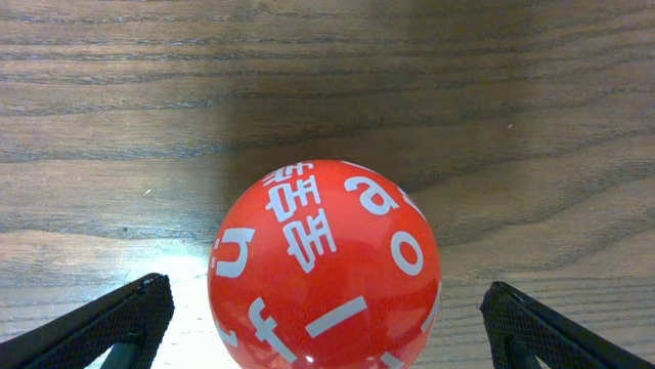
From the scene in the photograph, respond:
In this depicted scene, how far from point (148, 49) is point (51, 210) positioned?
0.07 m

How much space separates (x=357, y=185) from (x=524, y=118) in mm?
89

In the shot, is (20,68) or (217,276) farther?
(20,68)

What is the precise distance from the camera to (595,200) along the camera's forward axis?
0.13 meters

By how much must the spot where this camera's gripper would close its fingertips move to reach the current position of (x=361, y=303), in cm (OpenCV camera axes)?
(0.8, -0.9, -2.5)

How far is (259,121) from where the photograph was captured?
0.12 meters

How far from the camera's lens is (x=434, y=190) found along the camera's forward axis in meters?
0.13

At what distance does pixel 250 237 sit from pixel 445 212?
8.4 centimetres

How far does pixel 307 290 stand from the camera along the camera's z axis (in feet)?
0.23

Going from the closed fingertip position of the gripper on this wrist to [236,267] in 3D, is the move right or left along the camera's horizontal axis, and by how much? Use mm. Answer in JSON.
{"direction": "left", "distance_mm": 20}

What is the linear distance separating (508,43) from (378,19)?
5.1 centimetres

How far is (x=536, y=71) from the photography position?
12.7 centimetres

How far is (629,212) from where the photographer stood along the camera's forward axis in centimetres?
13.4

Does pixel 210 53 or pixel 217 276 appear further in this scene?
pixel 210 53

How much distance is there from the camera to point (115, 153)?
0.400 ft

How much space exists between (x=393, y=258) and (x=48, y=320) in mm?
137

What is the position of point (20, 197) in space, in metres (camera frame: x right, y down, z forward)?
(-0.112, 0.005, 0.122)

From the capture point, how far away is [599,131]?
13.1 centimetres

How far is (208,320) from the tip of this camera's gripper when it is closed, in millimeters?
59

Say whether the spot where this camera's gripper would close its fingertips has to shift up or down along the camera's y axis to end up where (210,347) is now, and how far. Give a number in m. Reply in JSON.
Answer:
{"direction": "down", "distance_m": 0.030}

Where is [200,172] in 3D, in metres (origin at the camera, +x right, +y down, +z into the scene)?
(-0.047, -0.004, 0.124)

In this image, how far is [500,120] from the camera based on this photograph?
0.13 meters

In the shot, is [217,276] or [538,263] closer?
[217,276]

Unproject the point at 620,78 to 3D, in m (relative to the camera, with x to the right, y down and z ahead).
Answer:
(0.116, -0.041, 0.129)

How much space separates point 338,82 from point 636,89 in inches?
4.65
